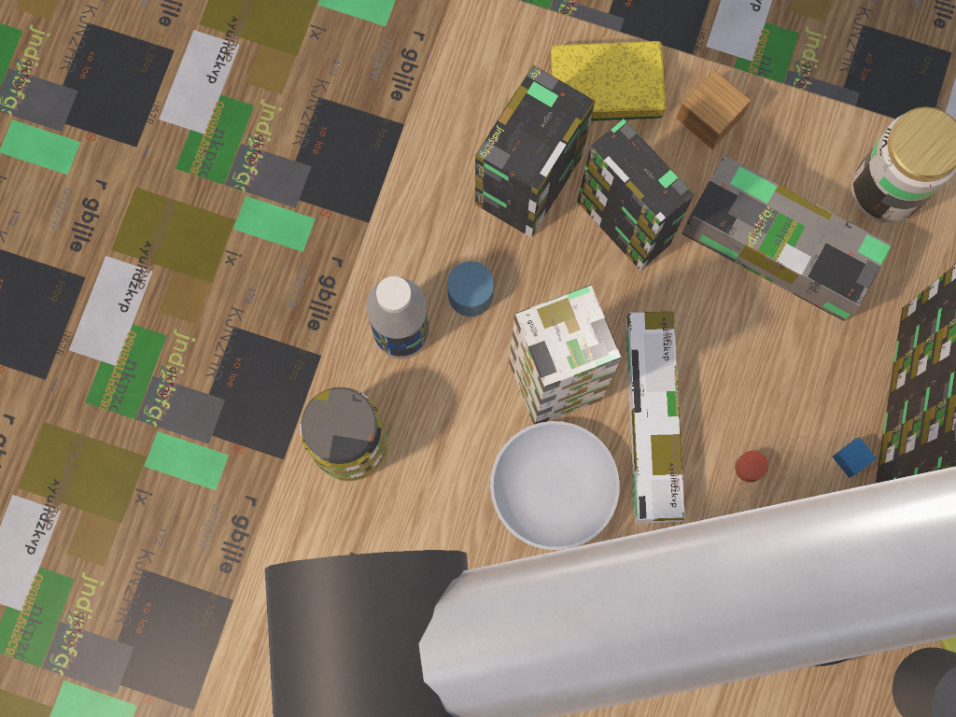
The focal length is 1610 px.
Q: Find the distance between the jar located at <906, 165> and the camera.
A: 1.4 metres
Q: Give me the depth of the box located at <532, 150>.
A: 1.4 metres
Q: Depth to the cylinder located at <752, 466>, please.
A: 1.5 metres
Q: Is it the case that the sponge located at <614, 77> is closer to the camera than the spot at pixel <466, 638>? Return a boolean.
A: False
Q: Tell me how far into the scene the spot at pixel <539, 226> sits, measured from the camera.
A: 1.6 metres
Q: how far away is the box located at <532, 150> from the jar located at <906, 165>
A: 0.3 metres
